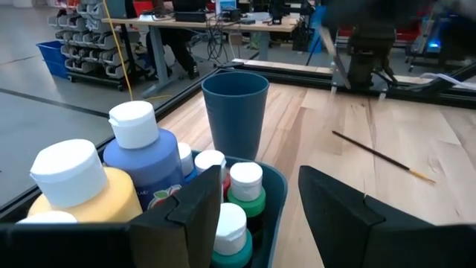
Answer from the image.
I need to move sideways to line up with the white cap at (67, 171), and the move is 9 centimeters left.
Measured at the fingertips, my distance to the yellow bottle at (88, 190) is 8 centimeters.
